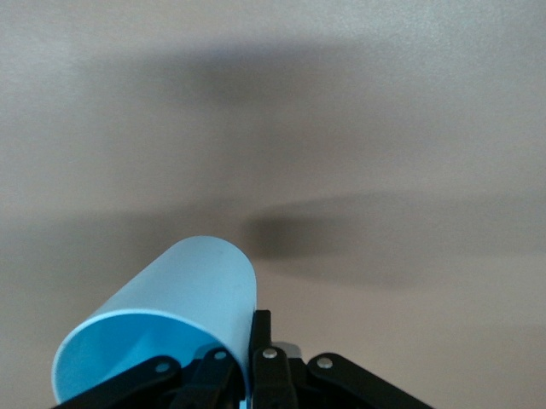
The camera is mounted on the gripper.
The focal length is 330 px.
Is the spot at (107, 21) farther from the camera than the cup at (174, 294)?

yes

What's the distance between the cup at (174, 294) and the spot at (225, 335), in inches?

1.0 inches

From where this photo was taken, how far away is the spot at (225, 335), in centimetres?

11.9 centimetres

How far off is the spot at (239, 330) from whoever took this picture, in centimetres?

13.2 centimetres

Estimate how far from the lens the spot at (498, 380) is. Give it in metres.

0.268 metres

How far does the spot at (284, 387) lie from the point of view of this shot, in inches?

3.6 inches

